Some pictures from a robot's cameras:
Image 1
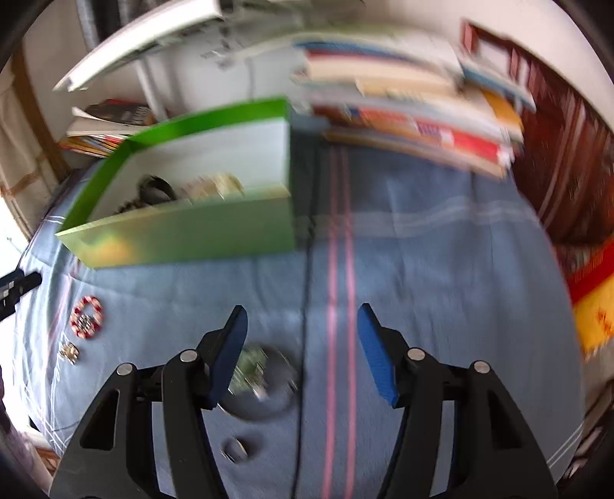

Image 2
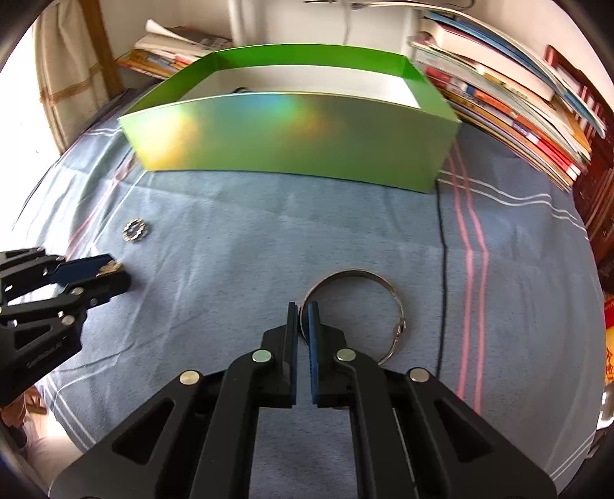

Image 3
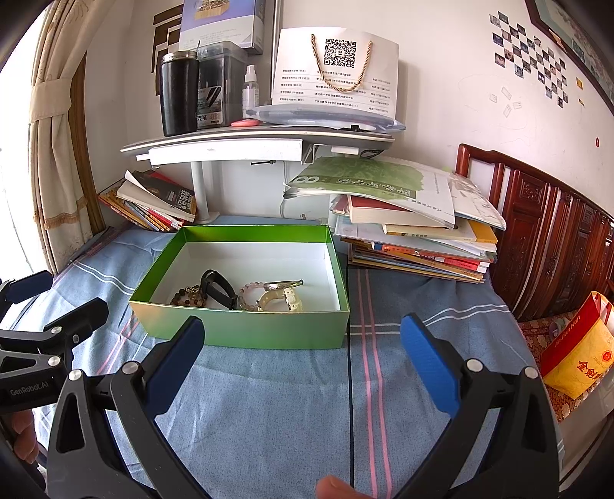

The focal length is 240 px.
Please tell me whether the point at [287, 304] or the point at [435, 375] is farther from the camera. point at [287, 304]
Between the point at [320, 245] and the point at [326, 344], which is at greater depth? point at [320, 245]
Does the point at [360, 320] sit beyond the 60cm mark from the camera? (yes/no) No
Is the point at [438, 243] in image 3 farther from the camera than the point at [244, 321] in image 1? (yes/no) Yes
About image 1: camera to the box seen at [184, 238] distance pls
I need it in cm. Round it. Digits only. 18
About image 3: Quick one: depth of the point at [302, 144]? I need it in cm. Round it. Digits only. 27
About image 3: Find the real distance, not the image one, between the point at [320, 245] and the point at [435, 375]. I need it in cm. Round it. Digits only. 37
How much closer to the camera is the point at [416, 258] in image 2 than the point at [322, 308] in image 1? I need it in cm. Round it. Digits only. 3
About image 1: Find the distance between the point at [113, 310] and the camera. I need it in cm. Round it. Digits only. 18
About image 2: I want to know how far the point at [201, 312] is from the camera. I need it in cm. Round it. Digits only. 13
